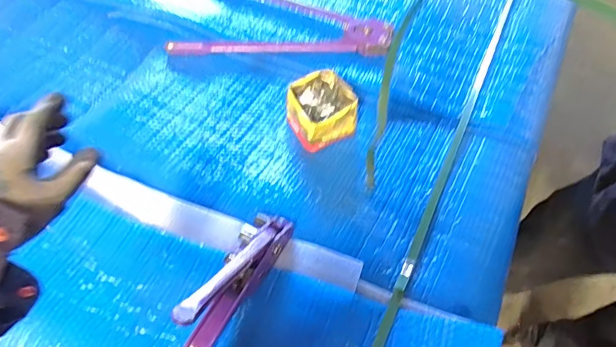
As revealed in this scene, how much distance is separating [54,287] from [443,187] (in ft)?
2.117

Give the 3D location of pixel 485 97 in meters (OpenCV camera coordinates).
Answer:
(0.359, -0.153, 0.876)

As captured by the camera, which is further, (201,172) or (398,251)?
(201,172)

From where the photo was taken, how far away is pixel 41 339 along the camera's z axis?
0.612 m

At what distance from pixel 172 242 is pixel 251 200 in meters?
0.147

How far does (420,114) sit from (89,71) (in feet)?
2.255

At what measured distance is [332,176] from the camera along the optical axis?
2.620ft

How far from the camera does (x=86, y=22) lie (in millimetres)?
996

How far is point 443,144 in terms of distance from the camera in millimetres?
827

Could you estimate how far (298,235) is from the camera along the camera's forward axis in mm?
720

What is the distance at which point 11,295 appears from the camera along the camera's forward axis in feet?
1.420

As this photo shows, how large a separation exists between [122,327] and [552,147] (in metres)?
1.617

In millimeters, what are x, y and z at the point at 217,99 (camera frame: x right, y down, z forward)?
(-183, -150, 892)

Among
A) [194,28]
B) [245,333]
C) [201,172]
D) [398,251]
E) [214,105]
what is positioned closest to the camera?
[245,333]

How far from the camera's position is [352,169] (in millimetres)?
803

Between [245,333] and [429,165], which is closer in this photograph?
[245,333]

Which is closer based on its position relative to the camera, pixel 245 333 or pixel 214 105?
pixel 245 333

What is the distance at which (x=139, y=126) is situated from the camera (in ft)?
2.757

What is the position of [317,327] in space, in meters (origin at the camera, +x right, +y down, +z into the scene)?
(0.014, 0.228, 0.640)

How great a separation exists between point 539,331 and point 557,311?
248 mm

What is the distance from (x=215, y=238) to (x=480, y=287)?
42.8 cm

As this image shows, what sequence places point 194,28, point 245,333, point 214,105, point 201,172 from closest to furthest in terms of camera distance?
point 245,333 → point 201,172 → point 214,105 → point 194,28

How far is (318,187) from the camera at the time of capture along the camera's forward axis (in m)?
0.784
